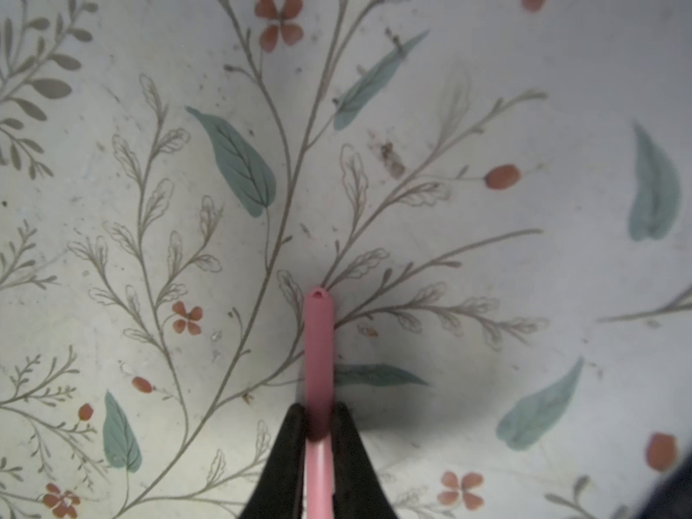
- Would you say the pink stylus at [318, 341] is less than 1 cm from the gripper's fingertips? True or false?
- false
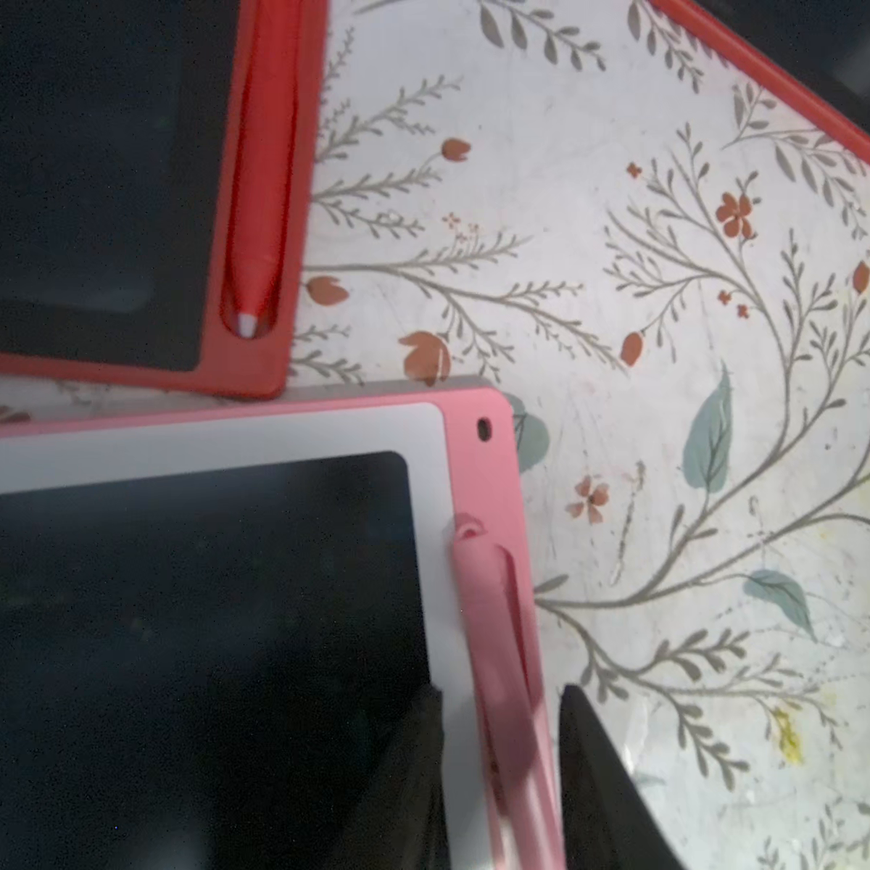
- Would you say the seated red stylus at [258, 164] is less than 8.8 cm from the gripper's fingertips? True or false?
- false
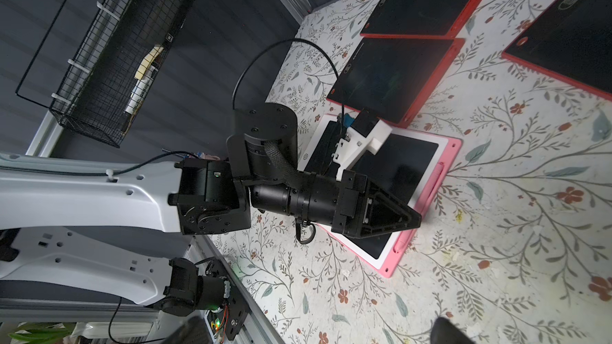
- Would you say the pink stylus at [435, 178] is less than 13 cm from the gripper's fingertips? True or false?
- false
